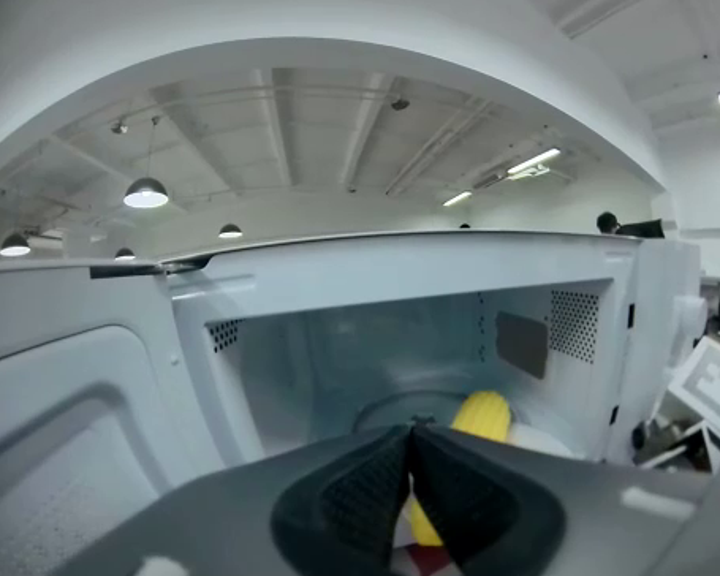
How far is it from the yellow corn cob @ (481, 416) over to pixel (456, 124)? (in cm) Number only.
371.8

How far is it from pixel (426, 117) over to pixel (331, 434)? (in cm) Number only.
359.5

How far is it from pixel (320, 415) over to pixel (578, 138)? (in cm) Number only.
273.1

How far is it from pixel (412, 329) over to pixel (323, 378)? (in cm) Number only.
16.5

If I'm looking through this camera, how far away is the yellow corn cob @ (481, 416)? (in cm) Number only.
17.2

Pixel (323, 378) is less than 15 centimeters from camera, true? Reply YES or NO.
NO

